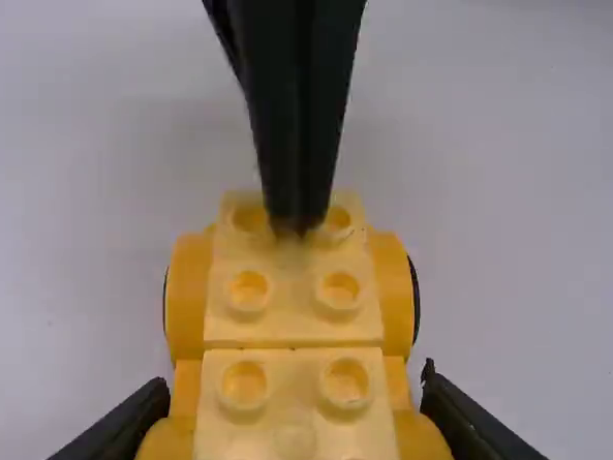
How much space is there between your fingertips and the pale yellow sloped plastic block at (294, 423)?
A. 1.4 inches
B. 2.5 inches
A. 1.4 inches
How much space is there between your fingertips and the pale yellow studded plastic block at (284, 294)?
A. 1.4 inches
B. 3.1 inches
A. 1.4 inches
